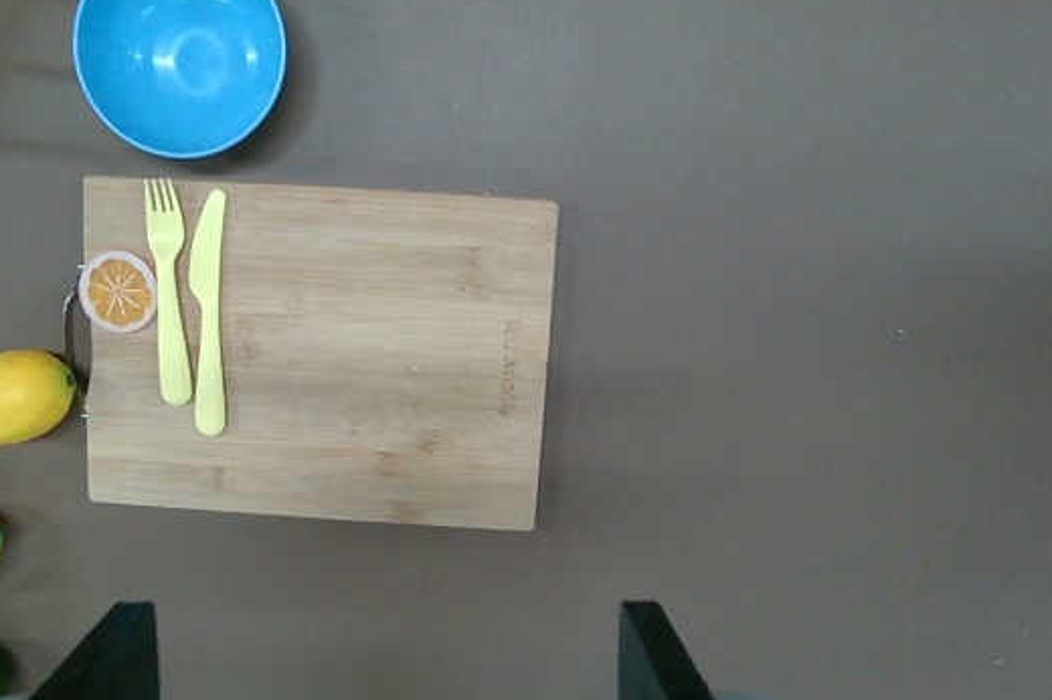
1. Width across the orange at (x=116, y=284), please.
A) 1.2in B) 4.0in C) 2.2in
C
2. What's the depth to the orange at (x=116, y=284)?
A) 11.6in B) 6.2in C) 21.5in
C
